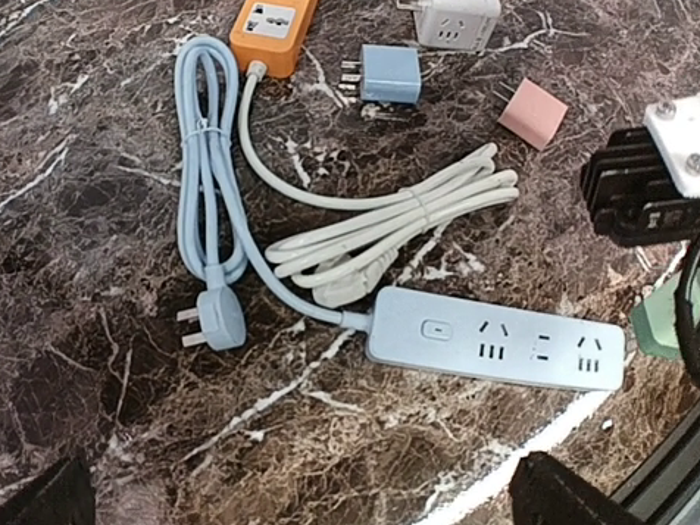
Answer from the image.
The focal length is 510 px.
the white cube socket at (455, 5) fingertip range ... 35.5 cm
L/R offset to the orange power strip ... left 2.2 cm
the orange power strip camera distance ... 36.5 cm
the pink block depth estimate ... 34.2 cm
